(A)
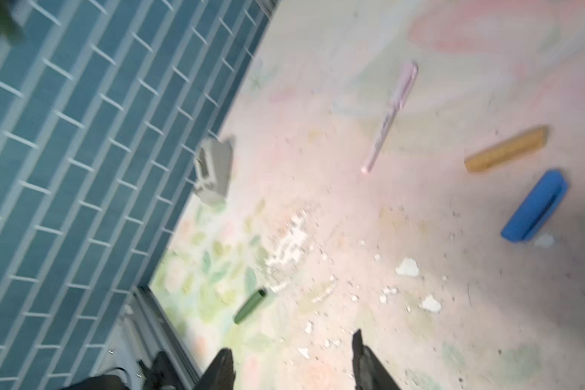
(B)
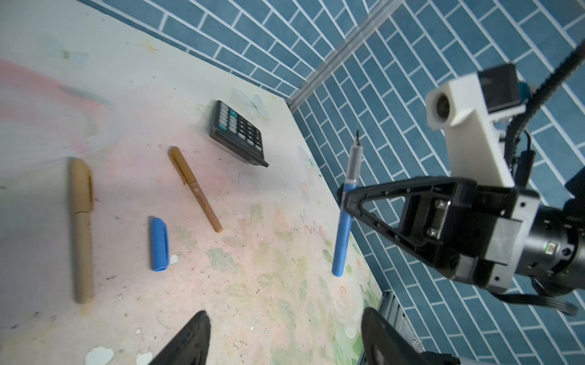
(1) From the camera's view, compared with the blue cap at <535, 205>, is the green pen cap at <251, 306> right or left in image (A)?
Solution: left
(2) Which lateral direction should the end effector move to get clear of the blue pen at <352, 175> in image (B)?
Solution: left
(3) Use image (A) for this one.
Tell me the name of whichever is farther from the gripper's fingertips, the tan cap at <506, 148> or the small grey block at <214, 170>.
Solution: small grey block
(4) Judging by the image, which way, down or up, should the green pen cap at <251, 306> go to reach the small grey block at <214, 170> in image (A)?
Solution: up
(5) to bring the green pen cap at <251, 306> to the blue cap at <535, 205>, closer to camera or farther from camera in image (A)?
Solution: closer
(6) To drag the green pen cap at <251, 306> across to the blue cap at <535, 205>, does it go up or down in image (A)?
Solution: up
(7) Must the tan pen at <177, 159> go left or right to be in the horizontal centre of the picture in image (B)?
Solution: right
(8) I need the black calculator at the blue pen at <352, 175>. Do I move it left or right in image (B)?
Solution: right
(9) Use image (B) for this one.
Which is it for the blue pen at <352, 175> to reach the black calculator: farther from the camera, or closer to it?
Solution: farther
